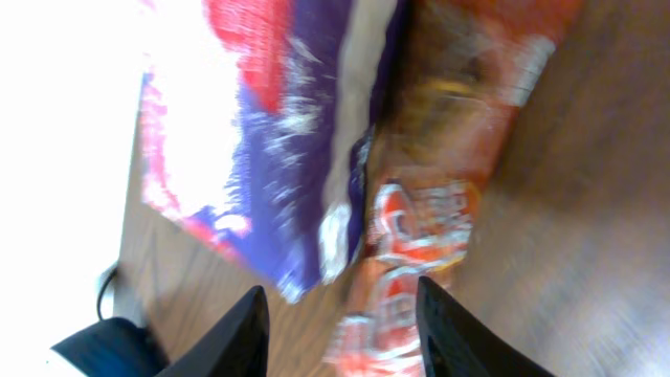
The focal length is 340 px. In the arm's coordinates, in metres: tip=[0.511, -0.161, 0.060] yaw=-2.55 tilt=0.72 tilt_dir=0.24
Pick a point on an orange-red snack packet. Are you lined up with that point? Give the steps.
Orange-red snack packet: at (440, 211)
Where the gripper would land if lowered straight down: (408, 260)
Offset right in the picture ≈ 0.011 m
Offset up in the picture ≈ 0.022 m
Picture right, in the arm's axes = (cos(yaw), sin(yaw)) = (cos(-2.55), sin(-2.55)) = (-0.830, -0.558)
Picture up, in the arm's axes = (-sin(yaw), cos(yaw)) = (0.558, -0.830)
Move = offset right × picture right + offset up × picture up = 0.011 × (-0.830, -0.558) + 0.022 × (0.558, -0.830) = (0.003, -0.024) m
New position = tip + move = (0.511, -0.161) + (0.003, -0.024) = (0.514, -0.185) m
Distance to move = √(0.003² + (-0.024)²) = 0.024 m
Lined up (within 0.02 m)? 0.024 ≥ 0.02, so no
